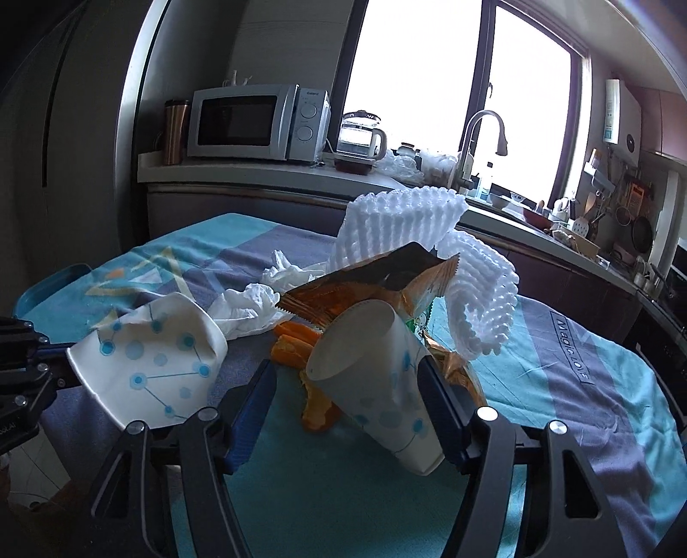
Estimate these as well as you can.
Camera-to-spot at (x=498, y=427) range (cm)? 6.3cm
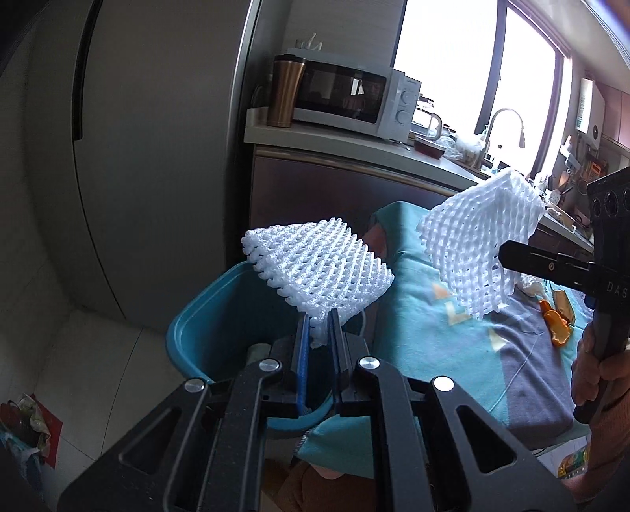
Camera-to-spot at (x=334, y=228) range (cm)? 17.8cm
